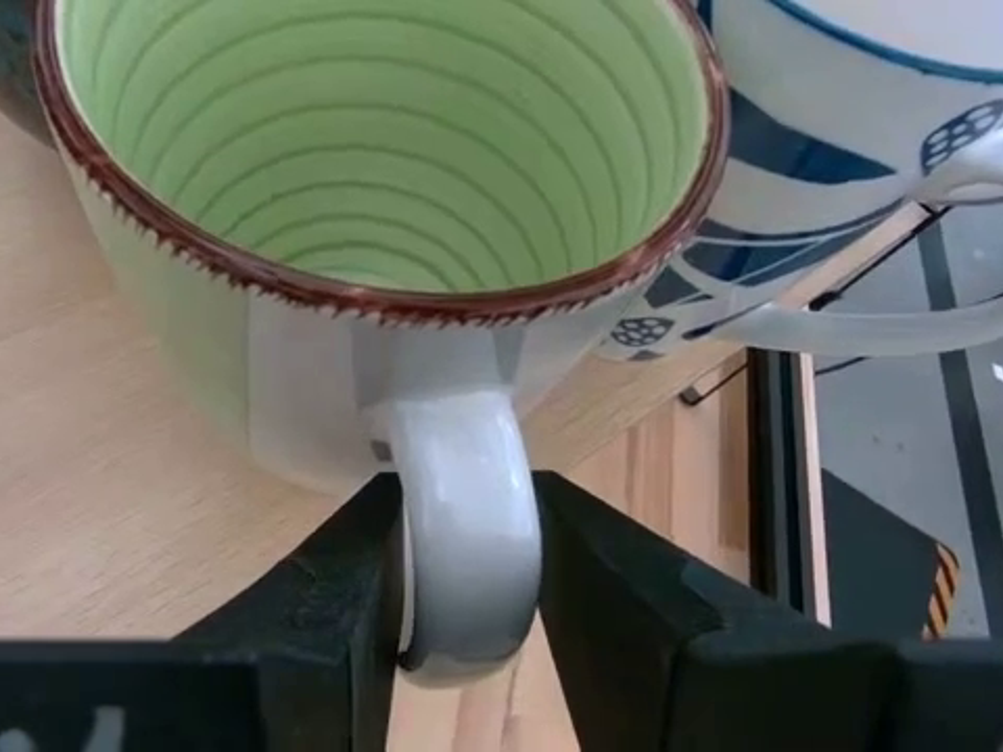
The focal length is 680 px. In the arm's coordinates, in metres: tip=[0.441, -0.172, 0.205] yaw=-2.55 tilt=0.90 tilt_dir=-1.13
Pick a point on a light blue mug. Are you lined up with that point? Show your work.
Light blue mug: pixel (884, 84)
Going straight down, the gripper lands at: (472, 495)
Offset right in the image: about 0.051 m
Offset up in the image: about 0.050 m
Image right, in the arm's axes = (cos(yaw), sin(yaw)) = (cos(-2.55), sin(-2.55)) = (-0.830, -0.558)
Image up, in the arm's axes = (-sin(yaw), cos(yaw)) = (0.558, -0.830)
Move = offset right * image right + offset up * image up = 0.051 * (-0.830, -0.558) + 0.050 * (0.558, -0.830) = (-0.014, -0.070) m
Goal = tip + move = (0.441, -0.172) + (-0.014, -0.070) = (0.427, -0.242) m
Length of the move = sqrt((-0.014)^2 + (-0.070)^2) = 0.071 m
Lined up (within 0.02 m)? 0.071 >= 0.02, so no
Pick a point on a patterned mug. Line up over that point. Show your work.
Patterned mug: pixel (398, 180)
Going straight down, the gripper lands at: (472, 495)
Offset right in the image: about -0.013 m
Offset up in the image: about 0.071 m
Image right, in the arm's axes = (cos(yaw), sin(yaw)) = (cos(-2.55), sin(-2.55)) = (-0.830, -0.558)
Image up, in the arm's axes = (-sin(yaw), cos(yaw)) = (0.558, -0.830)
Move = offset right * image right + offset up * image up = -0.013 * (-0.830, -0.558) + 0.071 * (0.558, -0.830) = (0.050, -0.052) m
Goal = tip + move = (0.441, -0.172) + (0.050, -0.052) = (0.491, -0.224) m
Length of the move = sqrt(0.050^2 + (-0.052)^2) = 0.072 m
Lined up before moving (within 0.02 m)? 0.072 >= 0.02, so no
